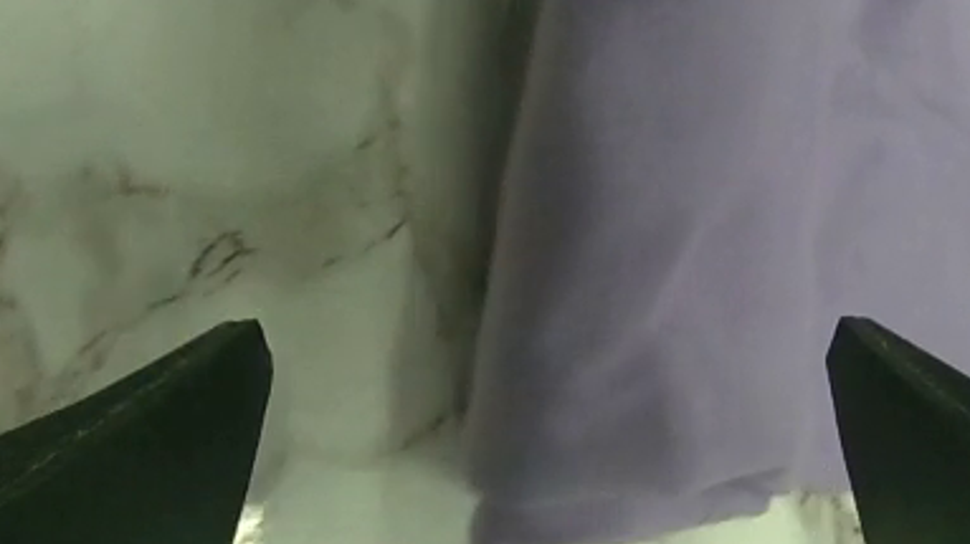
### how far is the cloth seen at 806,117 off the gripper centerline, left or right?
right by 5.3 centimetres

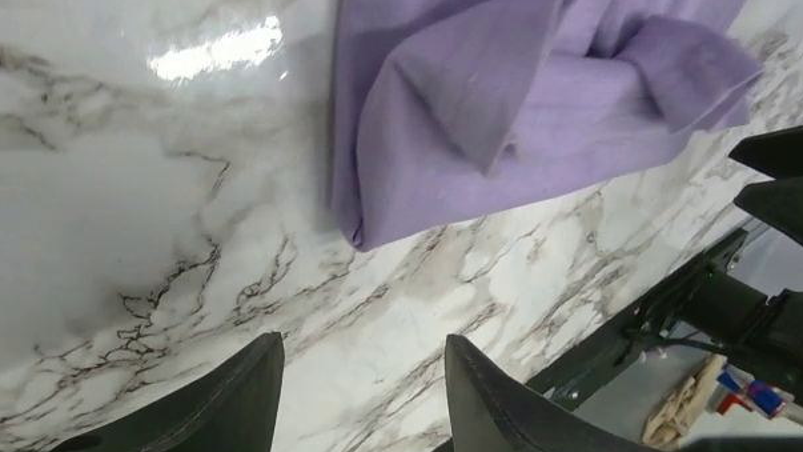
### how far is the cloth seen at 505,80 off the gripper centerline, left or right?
right by 3.4 centimetres

